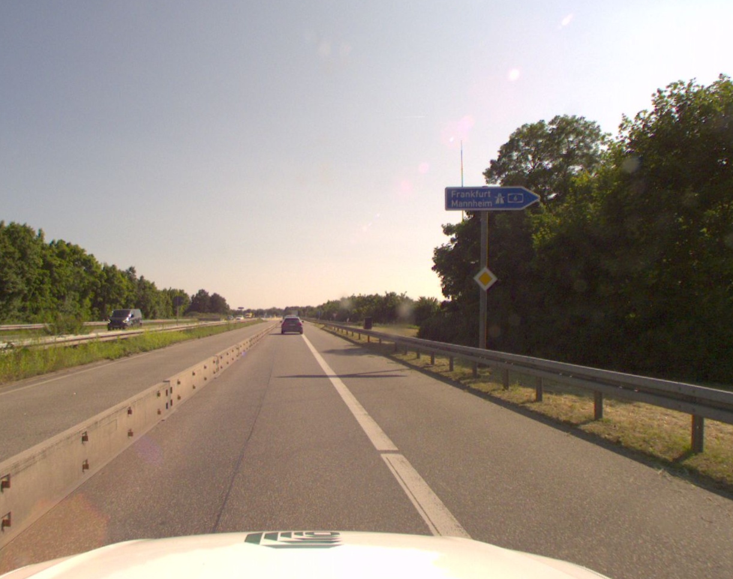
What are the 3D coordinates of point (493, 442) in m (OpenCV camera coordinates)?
(1.48, 1.84, 7.29)

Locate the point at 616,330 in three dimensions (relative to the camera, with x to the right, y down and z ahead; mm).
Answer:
(8852, 1520, 22717)

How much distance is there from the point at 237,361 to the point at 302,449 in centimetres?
1333

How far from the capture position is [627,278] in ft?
80.8

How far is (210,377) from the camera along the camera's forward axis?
1328cm

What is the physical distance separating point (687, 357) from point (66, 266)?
181 ft

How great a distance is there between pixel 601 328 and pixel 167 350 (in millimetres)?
18536

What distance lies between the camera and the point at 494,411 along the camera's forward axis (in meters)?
9.47

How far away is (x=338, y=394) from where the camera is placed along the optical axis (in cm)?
1147

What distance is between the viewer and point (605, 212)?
22161 mm

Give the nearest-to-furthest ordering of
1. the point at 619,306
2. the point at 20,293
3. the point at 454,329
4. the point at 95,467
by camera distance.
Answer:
the point at 95,467 < the point at 619,306 < the point at 454,329 < the point at 20,293

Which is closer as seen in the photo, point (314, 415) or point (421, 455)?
point (421, 455)

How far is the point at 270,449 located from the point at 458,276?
30.9m

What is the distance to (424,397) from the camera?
11064 mm

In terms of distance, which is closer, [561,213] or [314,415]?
[314,415]

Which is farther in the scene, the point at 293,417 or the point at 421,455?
the point at 293,417

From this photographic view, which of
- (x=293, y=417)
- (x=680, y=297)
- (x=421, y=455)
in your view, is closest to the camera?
(x=421, y=455)

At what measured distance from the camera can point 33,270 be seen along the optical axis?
161ft

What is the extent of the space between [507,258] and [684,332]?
29.3ft

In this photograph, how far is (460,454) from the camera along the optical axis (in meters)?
6.55

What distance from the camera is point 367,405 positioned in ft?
33.2

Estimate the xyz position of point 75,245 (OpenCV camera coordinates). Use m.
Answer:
(-35.18, -5.24, 65.71)

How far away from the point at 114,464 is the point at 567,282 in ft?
77.9
